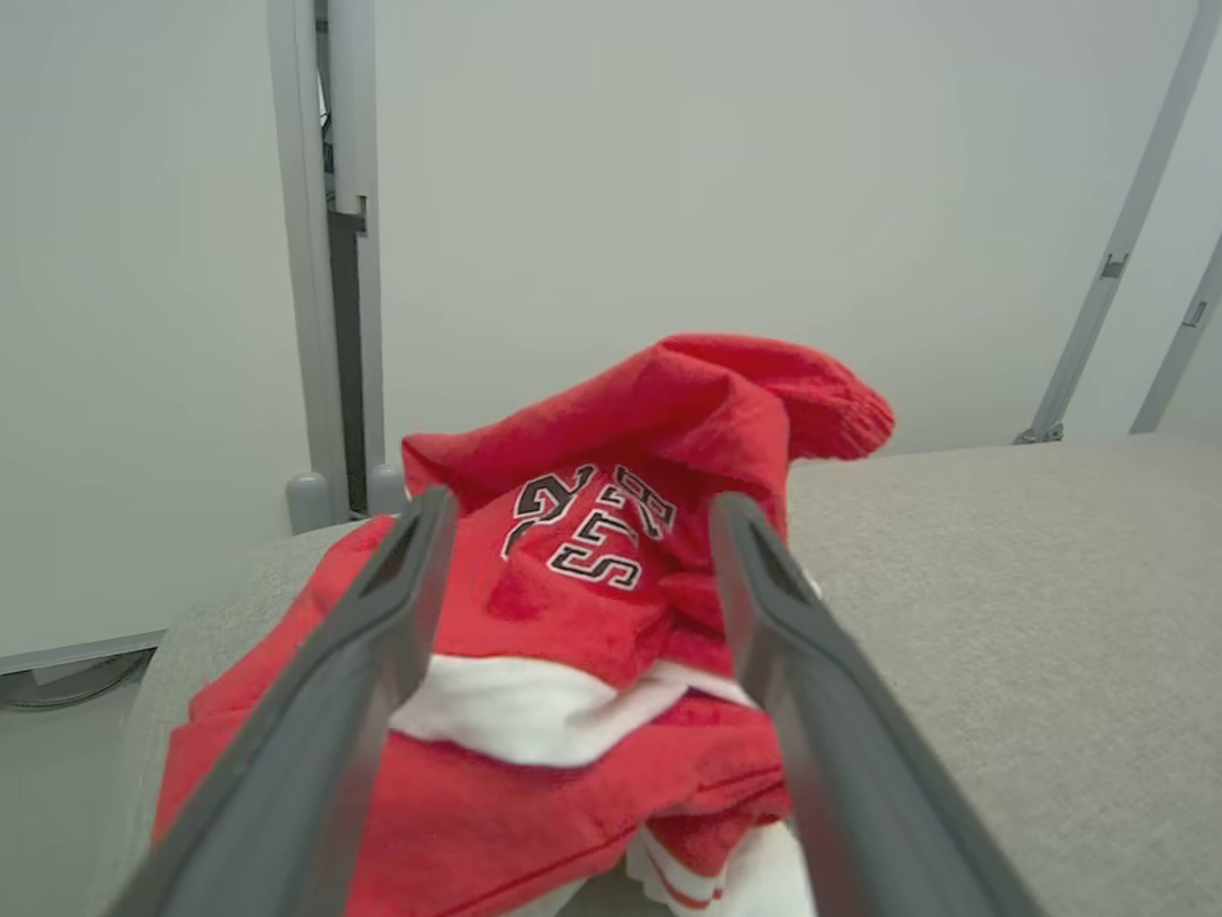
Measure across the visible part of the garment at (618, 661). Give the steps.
Real size ≈ 12.4 cm
Opposite edges: (592, 875), (659, 345)
Size in the image = √((659 - 592)² + (875 - 345)²) = 534 px
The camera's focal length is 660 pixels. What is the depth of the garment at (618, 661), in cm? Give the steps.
Depth = focal length · real size / size in the image = 660 · 12.4 / 534 = 15.3 cm
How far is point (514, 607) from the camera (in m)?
0.169
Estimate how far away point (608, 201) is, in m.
0.630
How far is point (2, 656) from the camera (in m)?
0.609
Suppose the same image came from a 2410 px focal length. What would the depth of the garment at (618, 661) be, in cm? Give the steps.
Depth = focal length · real size / size in the image = 2410 · 12.4 / 534 = 56.0 cm
